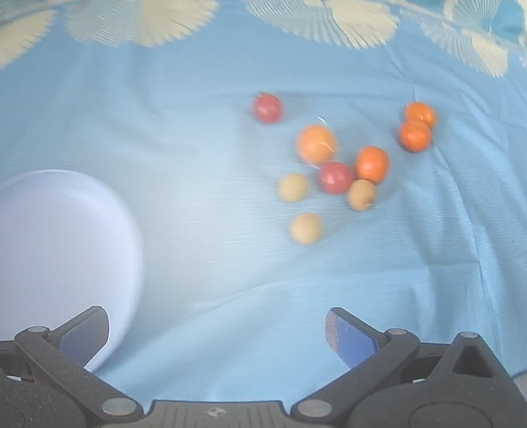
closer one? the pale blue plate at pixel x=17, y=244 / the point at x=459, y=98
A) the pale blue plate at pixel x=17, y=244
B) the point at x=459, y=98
A)
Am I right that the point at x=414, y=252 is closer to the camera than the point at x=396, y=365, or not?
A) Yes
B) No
B)
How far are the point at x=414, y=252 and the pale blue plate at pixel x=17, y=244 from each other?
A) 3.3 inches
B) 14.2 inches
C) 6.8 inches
B)
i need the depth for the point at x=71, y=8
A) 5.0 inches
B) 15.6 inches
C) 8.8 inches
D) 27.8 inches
B)
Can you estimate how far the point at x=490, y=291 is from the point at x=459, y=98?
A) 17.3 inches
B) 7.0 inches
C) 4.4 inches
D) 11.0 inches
D)
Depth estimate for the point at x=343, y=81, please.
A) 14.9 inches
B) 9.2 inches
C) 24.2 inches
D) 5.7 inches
A)
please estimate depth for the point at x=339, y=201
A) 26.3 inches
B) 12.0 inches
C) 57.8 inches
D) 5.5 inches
B)
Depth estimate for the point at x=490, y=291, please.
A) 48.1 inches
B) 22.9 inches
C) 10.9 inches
C)
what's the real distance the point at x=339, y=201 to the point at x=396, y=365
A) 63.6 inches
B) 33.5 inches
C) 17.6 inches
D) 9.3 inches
D)
